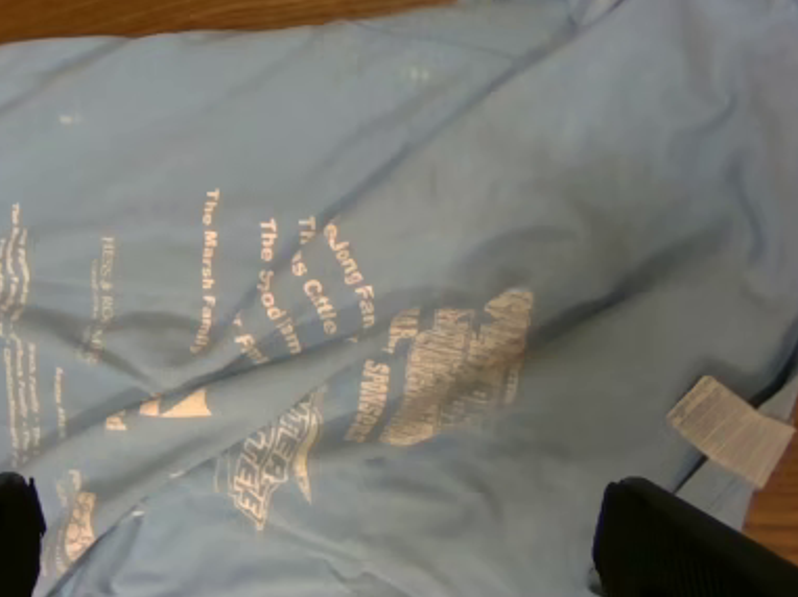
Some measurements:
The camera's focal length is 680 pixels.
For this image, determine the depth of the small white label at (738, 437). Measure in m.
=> 0.266 m
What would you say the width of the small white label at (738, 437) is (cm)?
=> 2.6 cm
